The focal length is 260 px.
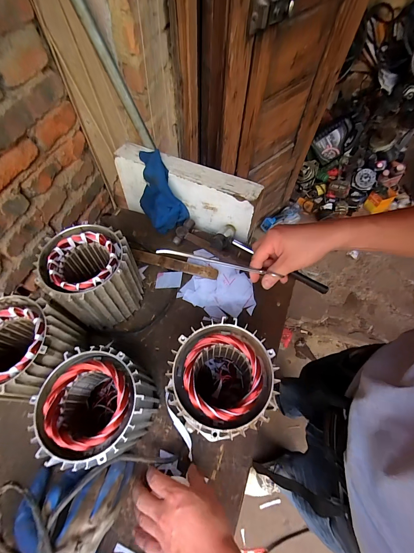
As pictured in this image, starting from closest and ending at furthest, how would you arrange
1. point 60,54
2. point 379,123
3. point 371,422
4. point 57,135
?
point 371,422, point 60,54, point 57,135, point 379,123

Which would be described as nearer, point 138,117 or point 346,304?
point 138,117

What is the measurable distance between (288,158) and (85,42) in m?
0.786

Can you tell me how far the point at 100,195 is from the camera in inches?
30.35

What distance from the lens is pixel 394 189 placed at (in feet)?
4.236

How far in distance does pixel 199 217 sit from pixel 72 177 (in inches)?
13.29

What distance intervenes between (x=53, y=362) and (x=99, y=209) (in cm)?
54.9

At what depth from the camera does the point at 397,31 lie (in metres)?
0.977

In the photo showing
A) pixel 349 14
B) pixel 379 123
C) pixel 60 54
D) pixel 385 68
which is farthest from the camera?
pixel 379 123

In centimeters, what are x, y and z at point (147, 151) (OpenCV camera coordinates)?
(-13.3, -27.7, 57.7)

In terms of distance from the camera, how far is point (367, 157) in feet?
4.106

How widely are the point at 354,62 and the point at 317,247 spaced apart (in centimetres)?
120.7

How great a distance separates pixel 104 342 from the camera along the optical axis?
1.640ft

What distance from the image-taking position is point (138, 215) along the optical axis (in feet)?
2.071

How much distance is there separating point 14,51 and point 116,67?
0.523 feet

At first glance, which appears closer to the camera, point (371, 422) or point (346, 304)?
point (371, 422)

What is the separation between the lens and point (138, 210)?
2.222 ft

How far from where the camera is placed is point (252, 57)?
57.3cm

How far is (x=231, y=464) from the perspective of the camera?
0.412 metres

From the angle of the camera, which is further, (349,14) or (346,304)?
(346,304)

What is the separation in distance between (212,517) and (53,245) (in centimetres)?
43.6

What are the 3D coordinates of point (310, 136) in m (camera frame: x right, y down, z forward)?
(0.395, -0.534, 0.995)

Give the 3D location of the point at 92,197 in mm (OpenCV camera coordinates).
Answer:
(-326, -226, 742)
